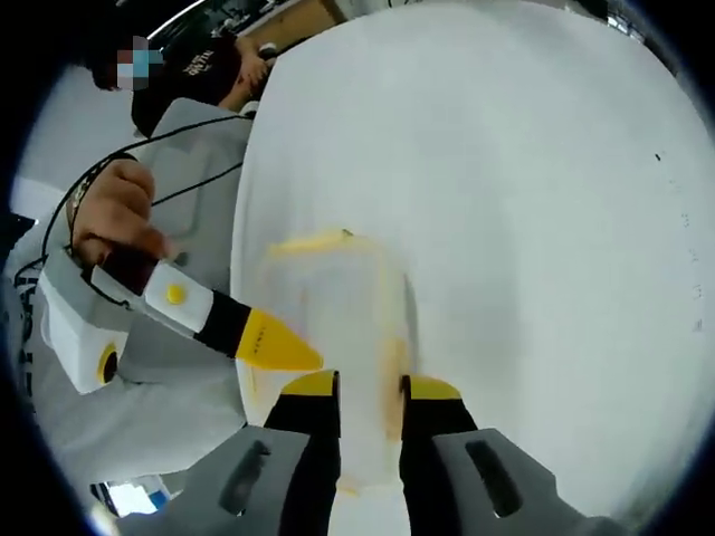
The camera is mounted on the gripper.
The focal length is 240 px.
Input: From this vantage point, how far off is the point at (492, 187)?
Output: 17.2 centimetres
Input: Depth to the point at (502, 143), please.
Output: 17.1 centimetres
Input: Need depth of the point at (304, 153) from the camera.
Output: 26.0 centimetres
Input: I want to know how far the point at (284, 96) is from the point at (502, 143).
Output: 35.5 centimetres
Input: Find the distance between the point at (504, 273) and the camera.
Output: 16.2 centimetres
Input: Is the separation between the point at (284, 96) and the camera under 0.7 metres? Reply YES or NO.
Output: YES
